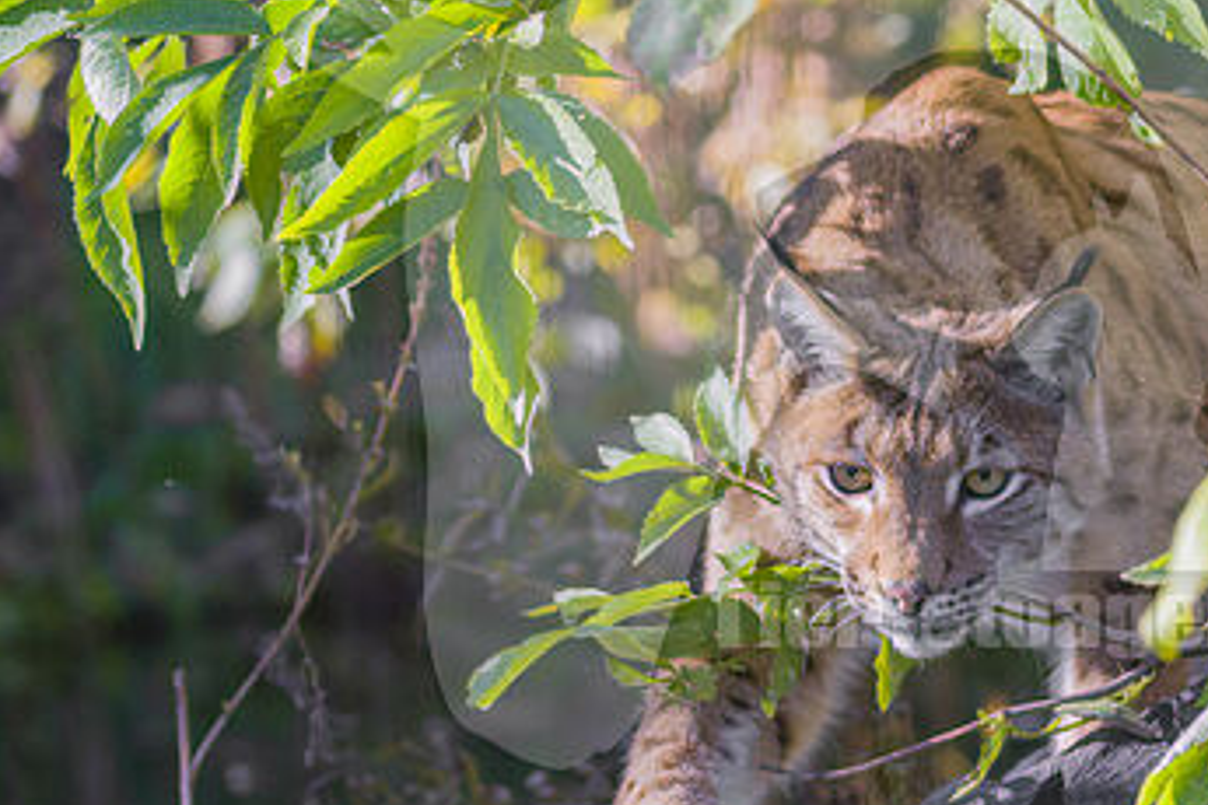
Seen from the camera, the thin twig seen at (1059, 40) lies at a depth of 151.0 centimetres.
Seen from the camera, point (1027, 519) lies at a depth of 193.3 centimetres.
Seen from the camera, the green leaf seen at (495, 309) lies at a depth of 147.3 centimetres.
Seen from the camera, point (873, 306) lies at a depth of 191.8 centimetres.
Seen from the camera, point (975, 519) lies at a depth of 191.2 centimetres.
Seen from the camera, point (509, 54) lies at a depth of 147.3 centimetres.
